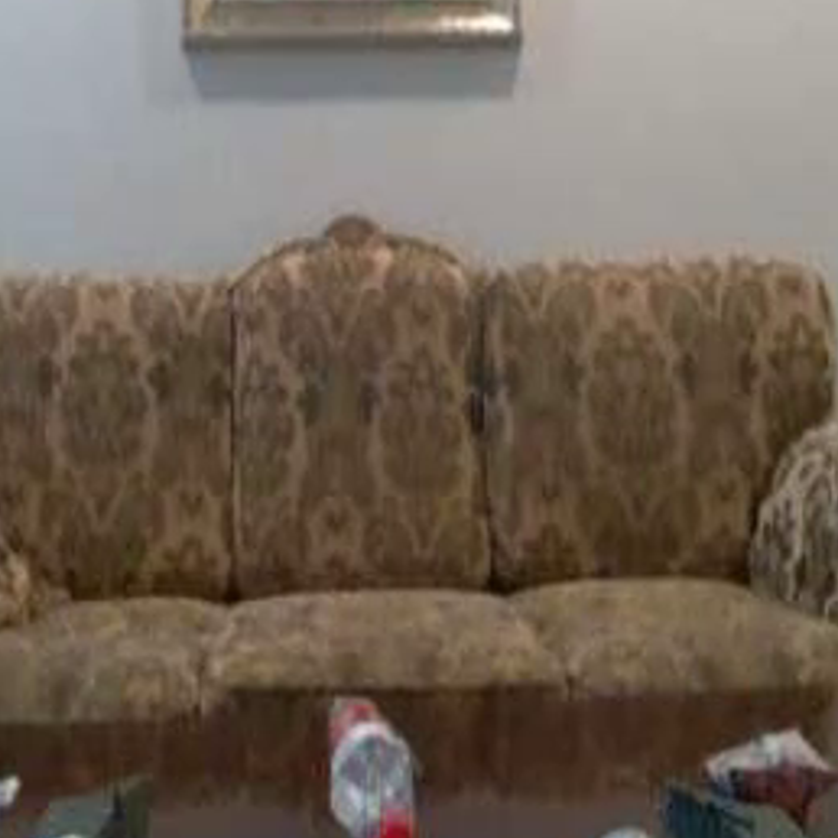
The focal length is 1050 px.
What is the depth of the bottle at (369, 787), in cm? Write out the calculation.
Real size ≈ 7.2 cm
Edge pixels: (332, 787), (414, 787)
Size in pixels = 414 - 332 = 82 px
Depth = focal length * real size / size in pixels = 1050 * 7.2 / 82 = 92.2 cm
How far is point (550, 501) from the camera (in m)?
2.190
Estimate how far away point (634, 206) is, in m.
2.548
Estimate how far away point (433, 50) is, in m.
2.528
